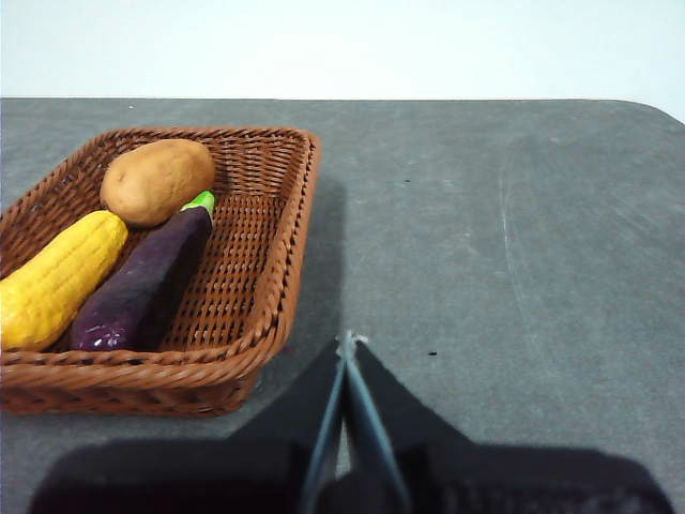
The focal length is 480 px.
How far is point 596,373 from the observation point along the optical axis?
0.925ft

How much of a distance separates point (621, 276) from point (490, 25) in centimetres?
44.8

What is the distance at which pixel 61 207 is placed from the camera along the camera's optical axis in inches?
13.46

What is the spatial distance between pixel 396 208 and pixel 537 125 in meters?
0.30

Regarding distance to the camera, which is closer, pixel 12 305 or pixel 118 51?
pixel 12 305

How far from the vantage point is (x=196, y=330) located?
0.982 feet

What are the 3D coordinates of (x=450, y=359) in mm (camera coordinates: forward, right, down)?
(290, 59, 62)

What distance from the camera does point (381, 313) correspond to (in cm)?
32.4

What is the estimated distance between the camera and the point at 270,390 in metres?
0.27

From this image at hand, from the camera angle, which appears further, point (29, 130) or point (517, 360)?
point (29, 130)

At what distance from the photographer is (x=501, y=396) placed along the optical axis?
0.27m

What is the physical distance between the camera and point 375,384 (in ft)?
0.33

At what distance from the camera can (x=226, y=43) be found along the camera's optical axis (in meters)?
0.68

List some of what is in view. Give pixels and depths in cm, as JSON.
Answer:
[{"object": "eggplant", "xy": [145, 281], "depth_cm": 26.8}, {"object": "corn cob", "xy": [57, 281], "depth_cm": 26.8}]

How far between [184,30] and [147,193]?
0.42 m

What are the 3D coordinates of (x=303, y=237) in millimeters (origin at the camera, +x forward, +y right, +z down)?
(291, -29, -11)

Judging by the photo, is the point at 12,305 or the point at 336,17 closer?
the point at 12,305

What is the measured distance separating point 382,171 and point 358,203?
0.08m
